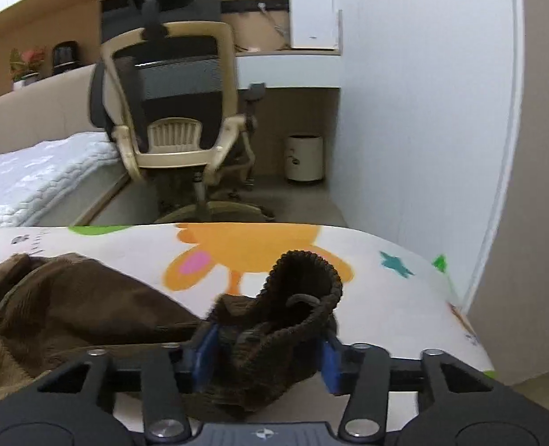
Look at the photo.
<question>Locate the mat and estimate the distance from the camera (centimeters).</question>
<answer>(127, 254), 34.9 cm</answer>
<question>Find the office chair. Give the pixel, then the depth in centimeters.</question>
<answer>(176, 108), 106.0 cm</answer>
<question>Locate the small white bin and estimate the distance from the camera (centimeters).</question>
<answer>(305, 159), 186.7 cm</answer>
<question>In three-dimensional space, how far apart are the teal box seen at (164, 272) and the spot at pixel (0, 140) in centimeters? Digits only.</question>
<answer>not in the image</answer>
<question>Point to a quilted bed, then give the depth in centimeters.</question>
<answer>(16, 183), 73.4 cm</answer>
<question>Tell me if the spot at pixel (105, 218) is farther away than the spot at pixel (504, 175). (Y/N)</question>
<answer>Y</answer>
